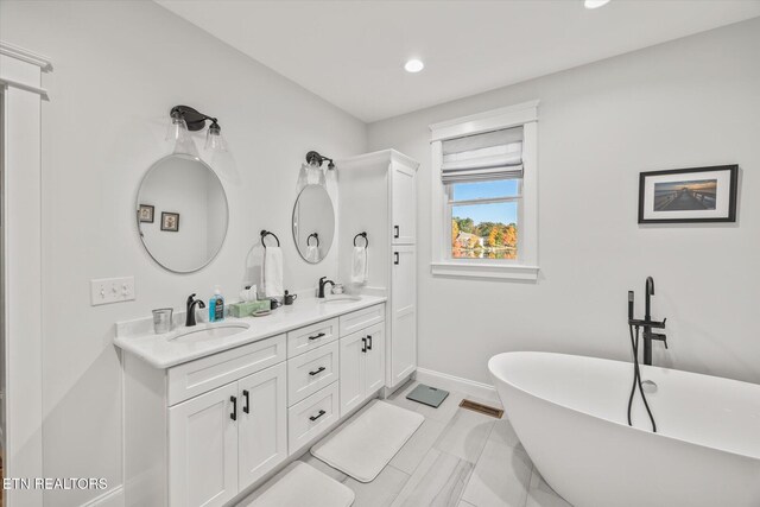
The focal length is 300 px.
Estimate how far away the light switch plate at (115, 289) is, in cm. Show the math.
Edge pixels: (90, 292), (135, 287)
Physical size ≈ 22.5 cm
Size in the image = √((135 − 90)² + (292 − 287)²) = 45 px
Depth = focal length × physical size ÷ size in the image = 300 × 22.5 ÷ 45 = 150.0 cm
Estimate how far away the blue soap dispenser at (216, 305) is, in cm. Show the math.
Edge pixels: (215, 289), (216, 321)
Physical size ≈ 20.2 cm
Size in the image = √((216 − 215)² + (321 − 289)²) = 32 px
Depth = focal length × physical size ÷ size in the image = 300 × 20.2 ÷ 32 = 189.4 cm
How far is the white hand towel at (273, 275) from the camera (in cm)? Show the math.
Edge pixels: (272, 246), (274, 298)
Physical size ≈ 36.9 cm
Size in the image = √((274 − 272)² + (298 − 246)²) = 52 px
Depth = focal length × physical size ÷ size in the image = 300 × 36.9 ÷ 52 = 212.9 cm
